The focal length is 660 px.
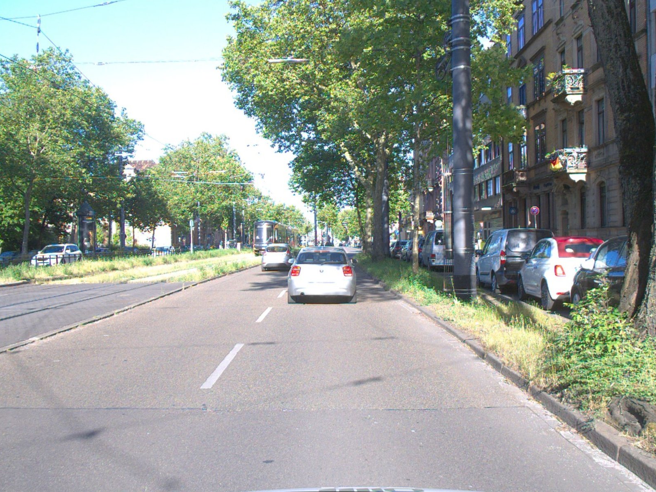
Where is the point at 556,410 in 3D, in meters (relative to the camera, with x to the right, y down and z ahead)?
(2.14, 1.46, 6.18)

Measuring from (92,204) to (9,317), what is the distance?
52.9 m

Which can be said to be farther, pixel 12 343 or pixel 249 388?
pixel 12 343

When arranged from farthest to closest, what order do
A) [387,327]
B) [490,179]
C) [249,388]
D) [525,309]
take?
1. [490,179]
2. [525,309]
3. [387,327]
4. [249,388]

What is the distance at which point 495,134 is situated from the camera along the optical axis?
2118cm

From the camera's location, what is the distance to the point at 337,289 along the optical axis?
15.9 meters

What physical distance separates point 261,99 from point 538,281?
23922 mm

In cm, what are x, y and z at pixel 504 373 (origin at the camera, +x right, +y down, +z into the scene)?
(208, 144, 780)

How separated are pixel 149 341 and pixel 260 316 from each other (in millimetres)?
3606

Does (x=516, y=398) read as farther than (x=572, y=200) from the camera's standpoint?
No

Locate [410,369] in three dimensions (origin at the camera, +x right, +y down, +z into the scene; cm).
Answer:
(102, 145, 814)

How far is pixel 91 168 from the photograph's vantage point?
6763 centimetres

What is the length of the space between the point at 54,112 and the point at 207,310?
43.5m

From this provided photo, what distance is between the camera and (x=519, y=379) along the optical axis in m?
7.36

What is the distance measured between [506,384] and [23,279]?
23014mm

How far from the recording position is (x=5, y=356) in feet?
30.4

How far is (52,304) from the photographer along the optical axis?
55.0ft

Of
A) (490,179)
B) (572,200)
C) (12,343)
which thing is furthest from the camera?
(490,179)

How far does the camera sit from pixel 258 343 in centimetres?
1027

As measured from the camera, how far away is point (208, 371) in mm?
8140

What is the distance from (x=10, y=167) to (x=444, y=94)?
4066 cm

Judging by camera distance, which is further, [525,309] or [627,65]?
[525,309]

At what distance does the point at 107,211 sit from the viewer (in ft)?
224
